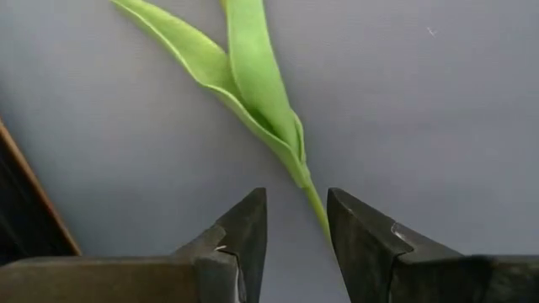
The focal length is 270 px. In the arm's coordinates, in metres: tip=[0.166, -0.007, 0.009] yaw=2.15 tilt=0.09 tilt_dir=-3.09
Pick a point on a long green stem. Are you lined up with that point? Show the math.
Long green stem: at (318, 209)
Where the gripper would land: (291, 183)
Gap right in the image ≈ 0.014 m
Gap up in the image ≈ -0.015 m
Image right, in the arm's axes = (cos(yaw), sin(yaw)) = (cos(2.15), sin(2.15)) = (-0.547, 0.837)
Image up, in the arm's axes = (-sin(yaw), cos(yaw)) = (-0.837, -0.547)
Move = gap right × image right + gap up × image up = 0.014 × (-0.547, 0.837) + (-0.015) × (-0.837, -0.547) = (0.005, 0.020) m
Goal = tip + move = (0.166, -0.007) + (0.005, 0.020) = (0.171, 0.013) m
Distance to move = √(0.005² + 0.020²) = 0.021 m
Lined up (within 0.02 m)? 0.021 ≥ 0.02, so no
